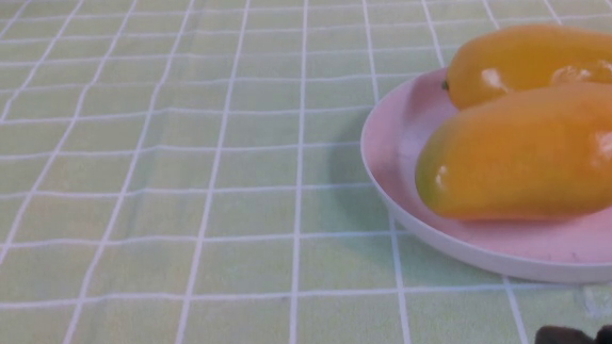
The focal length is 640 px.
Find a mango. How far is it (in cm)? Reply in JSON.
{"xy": [565, 150], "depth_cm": 27.3}
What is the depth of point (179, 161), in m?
0.369
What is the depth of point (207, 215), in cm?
33.2
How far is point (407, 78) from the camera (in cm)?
42.6
